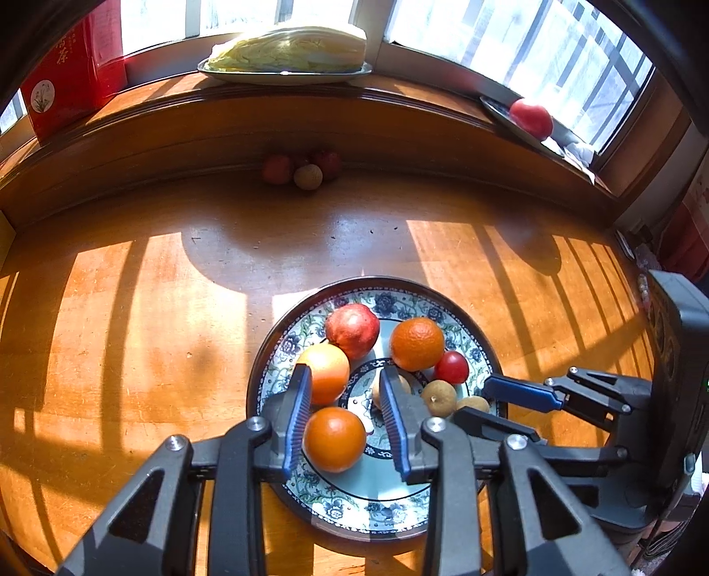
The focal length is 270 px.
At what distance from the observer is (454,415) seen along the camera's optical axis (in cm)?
14.6

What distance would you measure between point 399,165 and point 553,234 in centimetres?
28.0

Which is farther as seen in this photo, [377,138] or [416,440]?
[377,138]

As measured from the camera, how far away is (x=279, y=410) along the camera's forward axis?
8.8cm

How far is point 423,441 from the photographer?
0.073 meters

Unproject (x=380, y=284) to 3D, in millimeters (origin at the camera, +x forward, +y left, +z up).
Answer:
(192, -27, 13)

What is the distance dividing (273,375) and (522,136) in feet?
1.275

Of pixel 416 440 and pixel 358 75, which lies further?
pixel 358 75

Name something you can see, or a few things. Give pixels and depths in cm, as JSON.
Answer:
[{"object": "plate", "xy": [377, 516], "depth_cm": 12.5}, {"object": "orange", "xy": [335, 439], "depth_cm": 12.4}, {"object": "wall", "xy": [303, 122], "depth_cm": 22.2}]

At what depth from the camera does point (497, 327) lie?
0.219 meters

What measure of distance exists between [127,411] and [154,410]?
0.079 feet

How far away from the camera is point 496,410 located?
16.4 centimetres

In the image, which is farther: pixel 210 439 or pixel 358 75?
pixel 358 75

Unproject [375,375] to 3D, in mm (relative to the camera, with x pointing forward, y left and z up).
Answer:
(175, -22, -48)

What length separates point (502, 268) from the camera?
0.845 ft

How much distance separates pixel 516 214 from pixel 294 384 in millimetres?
383

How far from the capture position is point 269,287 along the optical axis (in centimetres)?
19.5

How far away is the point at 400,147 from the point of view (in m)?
0.269
